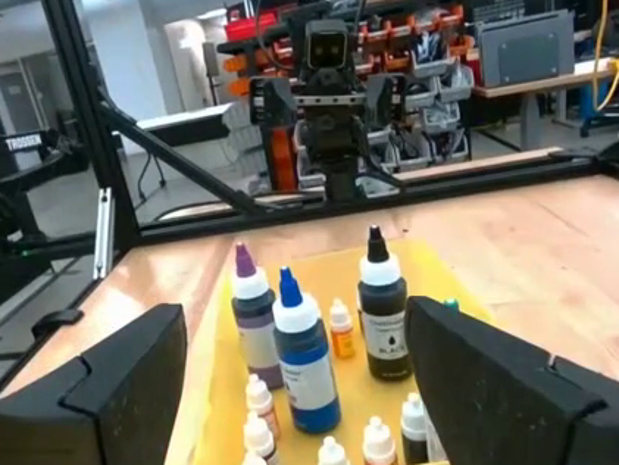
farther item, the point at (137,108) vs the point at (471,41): The point at (137,108)
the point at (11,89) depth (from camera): 384 cm
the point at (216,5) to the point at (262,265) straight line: 422 cm
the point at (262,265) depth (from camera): 61 cm
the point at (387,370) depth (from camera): 36 cm
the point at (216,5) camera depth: 419 cm
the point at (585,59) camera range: 231 cm
